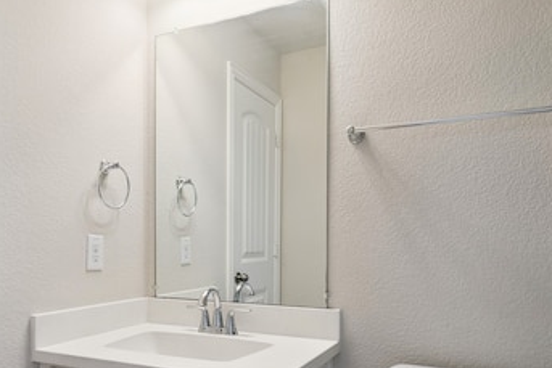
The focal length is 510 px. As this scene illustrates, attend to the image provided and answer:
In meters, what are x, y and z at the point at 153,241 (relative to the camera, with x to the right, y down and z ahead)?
(-0.49, 0.23, 1.97)

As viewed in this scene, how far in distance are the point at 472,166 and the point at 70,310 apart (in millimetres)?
1315

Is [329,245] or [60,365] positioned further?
[329,245]

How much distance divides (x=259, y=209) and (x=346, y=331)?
51 centimetres

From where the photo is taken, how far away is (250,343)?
1.61 m

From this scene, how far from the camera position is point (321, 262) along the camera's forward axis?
67.6 inches

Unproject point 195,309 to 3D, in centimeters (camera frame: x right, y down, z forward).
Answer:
(-30, 47, 186)

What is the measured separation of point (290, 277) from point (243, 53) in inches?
32.6

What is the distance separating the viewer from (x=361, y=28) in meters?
1.75

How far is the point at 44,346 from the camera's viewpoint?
4.73 feet

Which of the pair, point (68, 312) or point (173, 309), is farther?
point (173, 309)

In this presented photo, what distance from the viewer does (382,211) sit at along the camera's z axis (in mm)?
1661

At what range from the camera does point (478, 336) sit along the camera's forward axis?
152 centimetres

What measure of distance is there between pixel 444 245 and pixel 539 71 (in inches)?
21.5

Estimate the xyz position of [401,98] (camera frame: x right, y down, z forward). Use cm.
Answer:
(39, -26, 168)

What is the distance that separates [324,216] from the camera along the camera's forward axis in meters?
1.73

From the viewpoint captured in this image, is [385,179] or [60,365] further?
[385,179]

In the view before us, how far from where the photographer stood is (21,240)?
4.65 ft

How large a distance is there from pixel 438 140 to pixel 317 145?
0.38m

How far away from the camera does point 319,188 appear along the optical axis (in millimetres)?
1744

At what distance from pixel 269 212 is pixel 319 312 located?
0.38 meters
